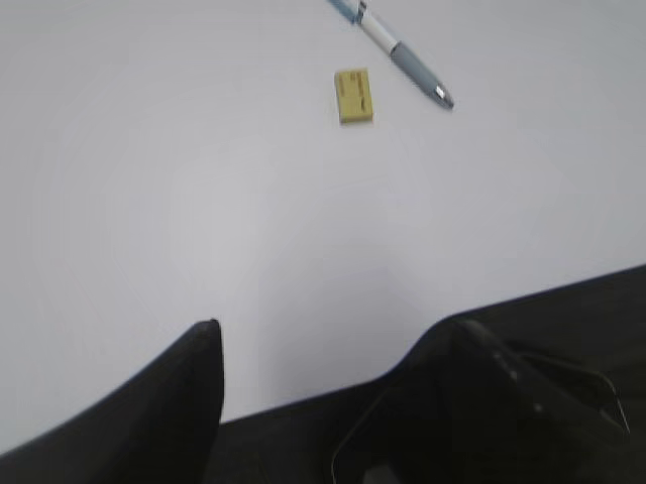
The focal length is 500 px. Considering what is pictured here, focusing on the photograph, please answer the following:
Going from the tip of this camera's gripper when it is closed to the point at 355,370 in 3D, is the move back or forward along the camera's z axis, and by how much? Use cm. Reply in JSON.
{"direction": "forward", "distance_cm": 17.5}

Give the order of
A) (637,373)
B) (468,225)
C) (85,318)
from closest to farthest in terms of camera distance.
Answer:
(85,318) → (468,225) → (637,373)

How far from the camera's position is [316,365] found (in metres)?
0.294

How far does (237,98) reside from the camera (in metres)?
0.328

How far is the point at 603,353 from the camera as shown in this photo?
107.1cm

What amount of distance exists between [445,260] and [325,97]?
0.133 m

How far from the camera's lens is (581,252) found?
31.8 centimetres

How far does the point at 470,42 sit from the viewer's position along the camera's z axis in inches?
13.59

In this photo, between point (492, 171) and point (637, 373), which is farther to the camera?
point (637, 373)

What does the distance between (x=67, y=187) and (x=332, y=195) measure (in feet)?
0.541

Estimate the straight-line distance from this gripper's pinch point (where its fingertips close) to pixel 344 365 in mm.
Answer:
183

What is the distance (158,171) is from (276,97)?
0.296ft

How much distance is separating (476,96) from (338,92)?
0.095 m

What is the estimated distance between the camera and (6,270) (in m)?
0.297

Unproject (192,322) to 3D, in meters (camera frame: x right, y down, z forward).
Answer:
(-0.078, 0.059, 0.296)

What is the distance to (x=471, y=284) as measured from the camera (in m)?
0.310

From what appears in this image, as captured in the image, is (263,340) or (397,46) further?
(397,46)

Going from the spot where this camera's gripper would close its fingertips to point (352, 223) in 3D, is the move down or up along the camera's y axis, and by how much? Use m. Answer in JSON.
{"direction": "up", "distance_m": 0.032}

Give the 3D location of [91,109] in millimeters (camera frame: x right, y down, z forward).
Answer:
(-149, -74, 321)

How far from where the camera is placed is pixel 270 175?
318 mm

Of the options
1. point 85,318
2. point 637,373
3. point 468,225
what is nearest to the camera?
point 85,318

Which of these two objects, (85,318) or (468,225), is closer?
(85,318)

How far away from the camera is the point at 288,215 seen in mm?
313

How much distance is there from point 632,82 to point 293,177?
24.4 centimetres

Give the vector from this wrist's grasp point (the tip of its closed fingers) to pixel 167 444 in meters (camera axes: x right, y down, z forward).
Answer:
(-0.028, 0.005, -0.037)

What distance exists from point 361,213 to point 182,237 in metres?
0.113

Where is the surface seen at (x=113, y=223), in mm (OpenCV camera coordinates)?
(-129, 0, 306)
